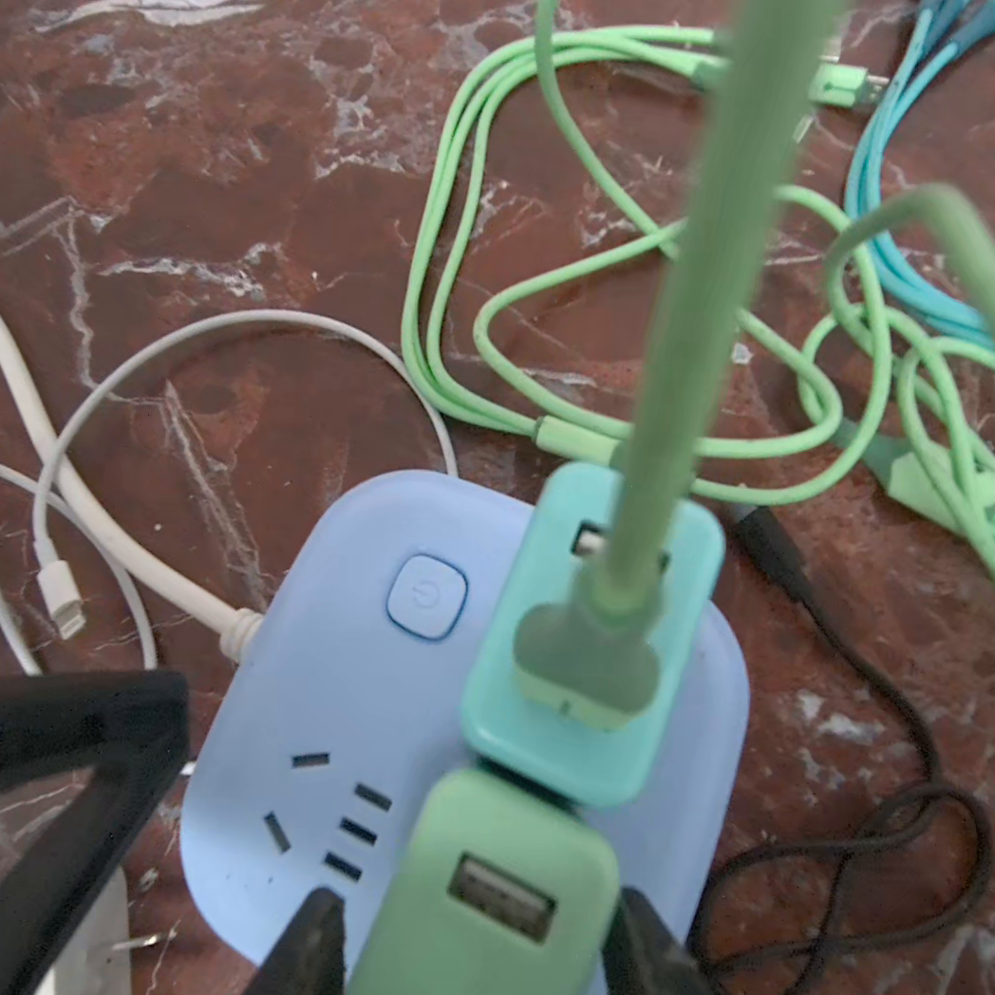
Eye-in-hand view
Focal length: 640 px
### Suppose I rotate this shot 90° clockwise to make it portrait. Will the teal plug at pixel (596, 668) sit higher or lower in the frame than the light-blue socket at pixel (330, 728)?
Lower.

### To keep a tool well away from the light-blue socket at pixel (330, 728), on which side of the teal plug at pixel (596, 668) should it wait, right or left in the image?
Right.

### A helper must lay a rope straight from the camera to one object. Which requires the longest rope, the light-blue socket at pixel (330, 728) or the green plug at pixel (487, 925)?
The light-blue socket.

